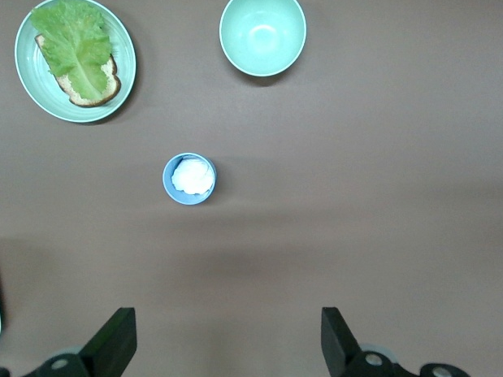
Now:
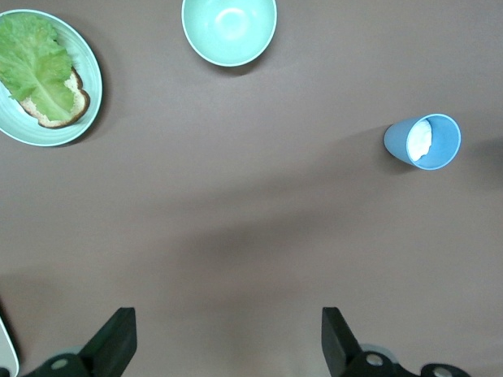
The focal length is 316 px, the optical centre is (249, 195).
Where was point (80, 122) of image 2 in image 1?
[107, 105]
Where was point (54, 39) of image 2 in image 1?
[100, 26]
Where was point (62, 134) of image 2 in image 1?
[89, 113]
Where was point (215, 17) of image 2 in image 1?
[249, 30]
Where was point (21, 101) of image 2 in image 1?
[58, 77]
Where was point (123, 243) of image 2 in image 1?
[125, 225]
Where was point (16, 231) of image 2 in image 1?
[27, 198]
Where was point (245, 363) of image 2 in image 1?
[222, 364]
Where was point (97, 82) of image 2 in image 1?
[130, 71]
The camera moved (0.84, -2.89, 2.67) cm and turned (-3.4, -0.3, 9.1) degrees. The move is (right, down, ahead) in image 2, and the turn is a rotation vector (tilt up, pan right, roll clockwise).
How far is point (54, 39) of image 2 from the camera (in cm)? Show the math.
Match in image 1: (100, 26)
Lens distortion: small
With the camera's turn undone = (100, 26) rotated by (3.4, 0.3, -9.1) degrees = (70, 28)
Disparity in x = 70 - 54 = 16 px
Pixels from centre = 70 - 249 = -179 px
Depth = (focal length × move right - pixels from centre × move ahead) / disparity = (316 × 0.84 - (-179) × 2.67) / 16 = (265.44 - (-477.93)) / 16 = 743.37 / 16 = 46.5 cm
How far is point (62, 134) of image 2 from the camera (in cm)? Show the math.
Match in image 1: (89, 113)
Lens distortion: small
With the camera's turn undone = (89, 113) rotated by (3.4, 0.3, -9.1) degrees = (76, 120)
Disparity in x = 76 - 62 = 14 px
Pixels from centre = 76 - 249 = -173 px
Depth = (focal length × move right - pixels from centre × move ahead) / disparity = (316 × 0.84 - (-173) × 2.67) / 14 = (265.44 - (-461.91)) / 14 = 727.35 / 14 = 52.0 cm
